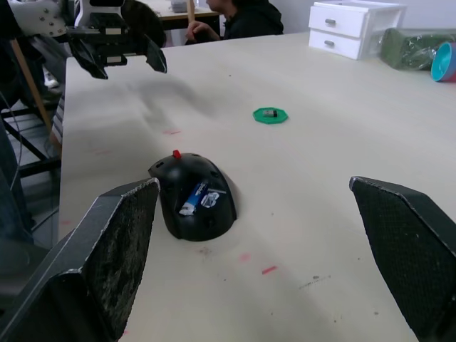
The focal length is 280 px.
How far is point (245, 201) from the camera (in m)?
0.259
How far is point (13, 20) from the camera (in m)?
0.347
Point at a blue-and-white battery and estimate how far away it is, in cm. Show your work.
Pixel: (189, 208)
Opposite edges: (184, 215), (204, 183)
Apparent size = sqrt((204 - 184)**2 + (215 - 183)**2) = 38 px
True size ~ 3.1 cm
Depth = focal length * true size / apparent size = 280 * 3.1 / 38 = 22.8 cm
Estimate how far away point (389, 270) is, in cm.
8.0
